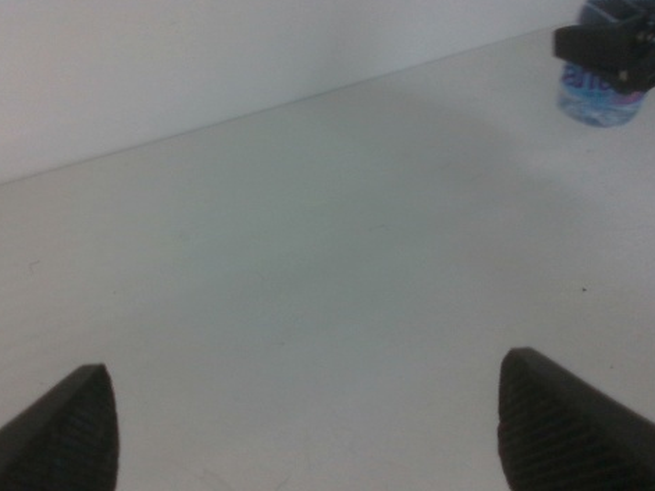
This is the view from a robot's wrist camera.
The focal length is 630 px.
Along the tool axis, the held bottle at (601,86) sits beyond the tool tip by 0.382 meters.
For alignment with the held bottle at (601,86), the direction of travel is right.
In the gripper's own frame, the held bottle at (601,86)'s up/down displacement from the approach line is 0.010 meters up.
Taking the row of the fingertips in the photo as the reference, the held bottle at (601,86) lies above it.
